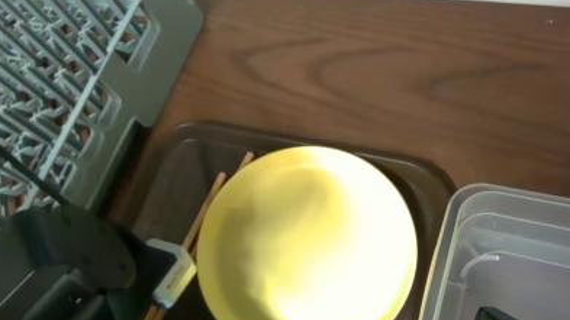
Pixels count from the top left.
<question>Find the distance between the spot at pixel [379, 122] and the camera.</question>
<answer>455 mm.</answer>
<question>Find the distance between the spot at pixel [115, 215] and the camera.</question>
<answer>476 mm.</answer>
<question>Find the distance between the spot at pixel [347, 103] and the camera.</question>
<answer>472 mm.</answer>
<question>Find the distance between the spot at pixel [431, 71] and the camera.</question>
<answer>465 mm.</answer>
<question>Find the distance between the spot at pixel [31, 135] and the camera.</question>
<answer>525 mm.</answer>
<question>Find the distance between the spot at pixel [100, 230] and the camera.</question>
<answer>260 mm.</answer>
